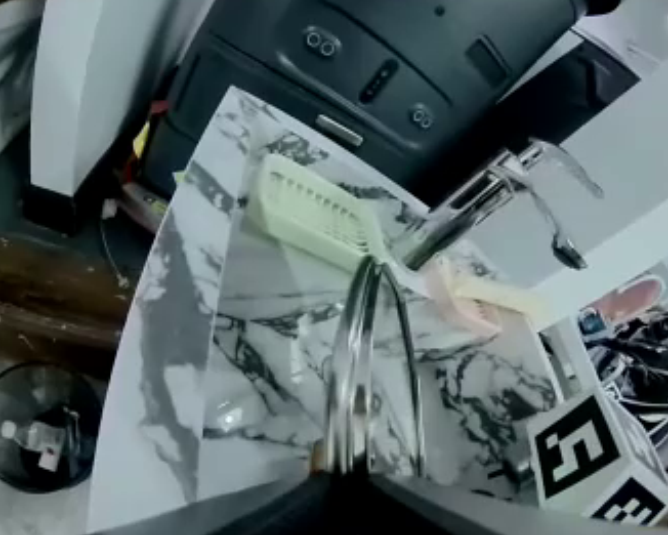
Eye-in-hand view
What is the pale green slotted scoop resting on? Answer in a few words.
the marble-patterned surface

Taking 20 in as the threshold, is the faucet @ (505,185) beyond it from the camera?
No.

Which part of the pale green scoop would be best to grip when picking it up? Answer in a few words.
by its handle

Can you tell me whether the spot at (281,353) or the spot at (197,175) is closer to the camera?
I'd say the spot at (197,175).

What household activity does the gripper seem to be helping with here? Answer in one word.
Cleaning

